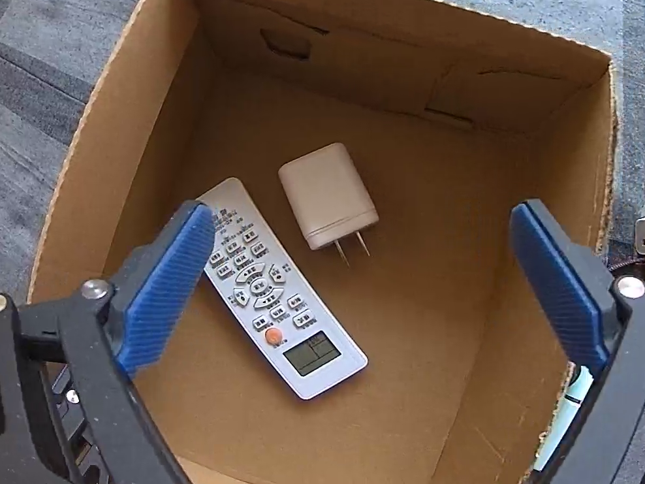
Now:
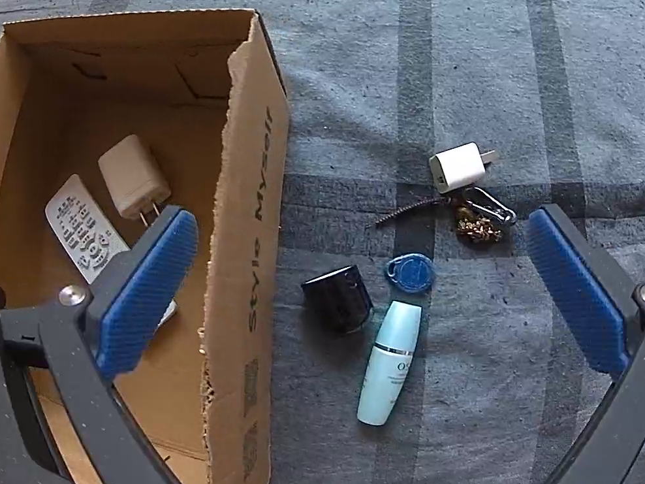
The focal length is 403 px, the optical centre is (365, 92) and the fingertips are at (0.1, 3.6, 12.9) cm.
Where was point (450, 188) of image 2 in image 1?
out of view
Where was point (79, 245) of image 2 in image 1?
[236, 278]
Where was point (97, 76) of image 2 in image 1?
[289, 53]
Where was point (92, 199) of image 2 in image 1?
[262, 219]
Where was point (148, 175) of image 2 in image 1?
[362, 204]
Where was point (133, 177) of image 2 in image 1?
[338, 202]
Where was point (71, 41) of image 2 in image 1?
[287, 4]
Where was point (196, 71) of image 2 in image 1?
[461, 87]
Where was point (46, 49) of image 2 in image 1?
[232, 3]
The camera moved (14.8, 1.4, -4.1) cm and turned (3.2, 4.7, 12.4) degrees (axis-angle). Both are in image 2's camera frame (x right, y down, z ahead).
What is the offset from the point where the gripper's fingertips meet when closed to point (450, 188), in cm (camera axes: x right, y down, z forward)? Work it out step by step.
In image 1: out of view, so can't triangulate
Estimated depth ≈ 25.6 cm
Right of the camera ≈ 5.6 cm
Down from the camera ≈ 6.3 cm
From the fingertips = (right, down, depth) - fingertips = (5.6, 6.3, 25.6) - (0.1, 3.6, 12.9) = (5.5, 2.7, 12.7) cm
Would the fingertips close on that exact spot? no
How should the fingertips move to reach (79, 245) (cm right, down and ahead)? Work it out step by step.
In image 1: (236, 278)
Lens distortion: too large to triangulate
Estimated depth ≈ 22.4 cm
Right of the camera ≈ -20.8 cm
Down from the camera ≈ 11.2 cm
From the fingertips = (right, down, depth) - fingertips = (-20.8, 11.2, 22.4) - (0.1, 3.6, 12.9) = (-20.9, 7.6, 9.5) cm
Would the fingertips close on that exact spot? no
